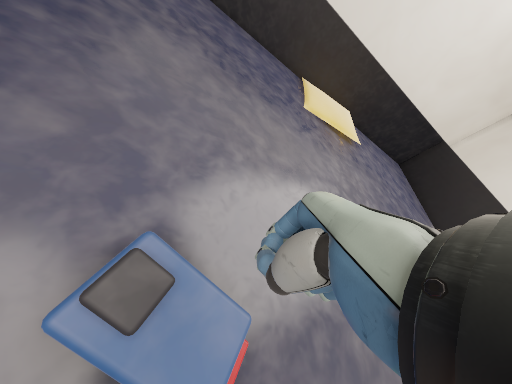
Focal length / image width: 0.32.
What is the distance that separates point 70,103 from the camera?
242 mm

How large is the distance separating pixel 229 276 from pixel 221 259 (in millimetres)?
25

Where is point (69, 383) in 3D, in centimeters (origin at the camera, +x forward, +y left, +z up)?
(14.0, 14.5, -14.9)

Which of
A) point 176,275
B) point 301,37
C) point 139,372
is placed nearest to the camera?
point 139,372

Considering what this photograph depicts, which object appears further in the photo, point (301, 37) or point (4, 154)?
point (301, 37)

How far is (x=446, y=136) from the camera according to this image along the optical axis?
81.35 inches

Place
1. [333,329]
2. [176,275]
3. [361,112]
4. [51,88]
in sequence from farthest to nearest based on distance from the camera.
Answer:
[361,112] > [333,329] > [51,88] > [176,275]

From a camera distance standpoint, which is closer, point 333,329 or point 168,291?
point 168,291

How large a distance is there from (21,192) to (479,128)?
327.3 cm

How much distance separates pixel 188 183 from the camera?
283 millimetres

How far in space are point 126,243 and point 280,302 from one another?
0.735 feet

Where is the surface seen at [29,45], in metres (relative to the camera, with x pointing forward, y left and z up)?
(0.249, 0.312, 0.202)

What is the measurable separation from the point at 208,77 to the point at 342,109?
0.769m

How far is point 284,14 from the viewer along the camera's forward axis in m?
0.774

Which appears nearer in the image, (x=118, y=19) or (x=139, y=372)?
(x=139, y=372)

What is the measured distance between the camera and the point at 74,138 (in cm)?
22.5

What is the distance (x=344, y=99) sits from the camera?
1021mm

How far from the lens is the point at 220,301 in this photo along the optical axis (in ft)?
0.605

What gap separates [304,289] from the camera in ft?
0.267

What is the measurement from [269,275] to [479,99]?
9.389ft

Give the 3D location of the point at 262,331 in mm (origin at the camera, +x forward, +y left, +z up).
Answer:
(239, -9, -184)

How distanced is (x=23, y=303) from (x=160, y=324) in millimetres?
111

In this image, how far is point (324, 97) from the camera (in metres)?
0.900
